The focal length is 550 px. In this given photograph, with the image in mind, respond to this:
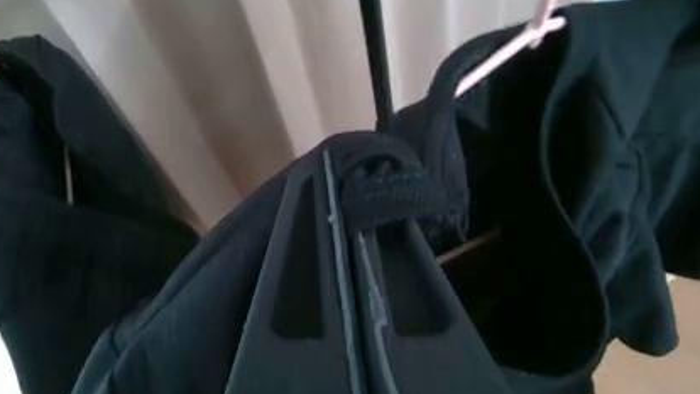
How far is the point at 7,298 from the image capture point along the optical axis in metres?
0.30

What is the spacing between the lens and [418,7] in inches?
36.18

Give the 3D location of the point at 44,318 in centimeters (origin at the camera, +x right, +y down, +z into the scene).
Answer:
(-18.7, 7.5, 31.7)

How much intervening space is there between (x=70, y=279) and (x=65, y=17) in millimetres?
376

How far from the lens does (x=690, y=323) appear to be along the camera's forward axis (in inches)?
52.98

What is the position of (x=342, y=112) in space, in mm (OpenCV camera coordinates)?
(-17, -160, 1037)

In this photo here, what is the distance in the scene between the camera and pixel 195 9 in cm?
67.5

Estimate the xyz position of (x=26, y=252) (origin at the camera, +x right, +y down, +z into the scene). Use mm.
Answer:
(-198, 34, 314)

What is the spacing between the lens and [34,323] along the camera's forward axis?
31.5 cm

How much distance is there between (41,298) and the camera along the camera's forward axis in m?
0.32

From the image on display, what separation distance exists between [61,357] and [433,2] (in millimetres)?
820

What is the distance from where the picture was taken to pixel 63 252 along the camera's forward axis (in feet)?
1.08

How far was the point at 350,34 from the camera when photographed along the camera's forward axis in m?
0.90

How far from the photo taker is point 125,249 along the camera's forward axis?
36.1 centimetres
